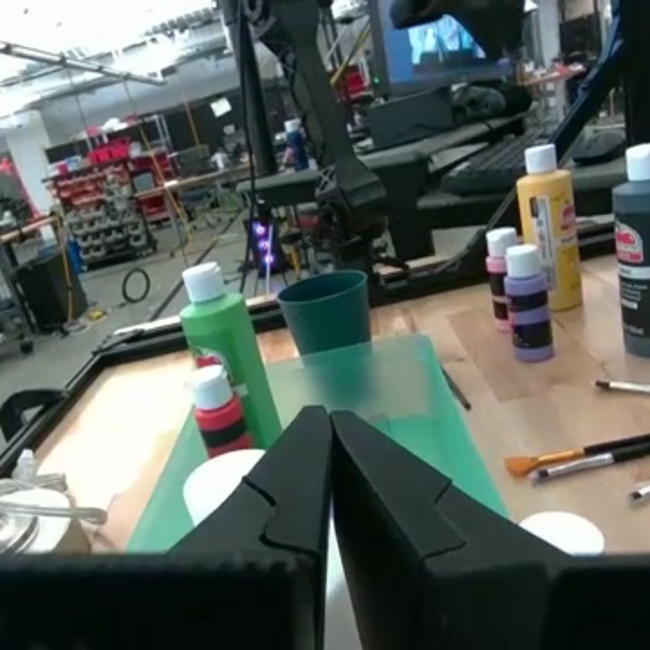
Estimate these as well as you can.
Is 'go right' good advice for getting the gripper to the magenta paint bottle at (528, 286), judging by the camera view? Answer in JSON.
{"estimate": "yes"}
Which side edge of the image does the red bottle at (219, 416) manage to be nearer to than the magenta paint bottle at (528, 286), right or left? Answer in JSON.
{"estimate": "left"}
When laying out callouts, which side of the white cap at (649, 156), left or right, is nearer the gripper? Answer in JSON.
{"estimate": "left"}
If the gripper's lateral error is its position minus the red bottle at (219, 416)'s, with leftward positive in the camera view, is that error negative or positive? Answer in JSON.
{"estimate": "negative"}
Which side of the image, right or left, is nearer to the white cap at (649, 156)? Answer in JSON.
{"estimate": "right"}
